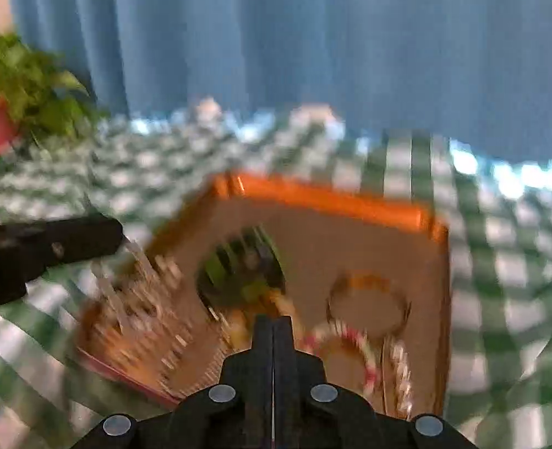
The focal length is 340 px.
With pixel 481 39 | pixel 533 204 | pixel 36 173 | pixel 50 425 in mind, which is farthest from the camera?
pixel 36 173

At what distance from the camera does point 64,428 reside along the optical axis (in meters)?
0.15

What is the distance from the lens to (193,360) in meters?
0.20

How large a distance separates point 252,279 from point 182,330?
0.204ft

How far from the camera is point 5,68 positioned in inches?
15.59

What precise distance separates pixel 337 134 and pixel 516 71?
28.7cm

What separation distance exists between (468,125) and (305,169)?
0.757 feet

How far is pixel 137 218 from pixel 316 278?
0.639 feet

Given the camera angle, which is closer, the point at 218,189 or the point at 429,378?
the point at 429,378

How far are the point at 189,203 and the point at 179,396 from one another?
0.646 feet

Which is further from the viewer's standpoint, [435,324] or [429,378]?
[435,324]

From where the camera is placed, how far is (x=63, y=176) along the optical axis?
0.45 meters

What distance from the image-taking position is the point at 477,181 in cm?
36.8

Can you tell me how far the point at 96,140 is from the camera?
55.6cm

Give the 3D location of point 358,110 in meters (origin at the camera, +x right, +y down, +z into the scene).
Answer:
(0.115, -0.161, 0.448)

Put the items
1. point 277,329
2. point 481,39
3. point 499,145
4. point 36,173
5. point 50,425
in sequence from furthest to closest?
point 36,173, point 499,145, point 481,39, point 50,425, point 277,329

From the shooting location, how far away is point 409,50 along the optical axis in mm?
365

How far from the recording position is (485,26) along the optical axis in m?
0.30

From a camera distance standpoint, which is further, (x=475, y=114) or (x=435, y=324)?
(x=475, y=114)

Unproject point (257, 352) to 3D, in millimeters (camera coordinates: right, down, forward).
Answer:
(-6, 38, 96)

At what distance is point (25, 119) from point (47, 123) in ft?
0.17

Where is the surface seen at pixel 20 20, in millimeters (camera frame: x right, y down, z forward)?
(-630, -518, 543)

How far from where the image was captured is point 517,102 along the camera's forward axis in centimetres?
33.4
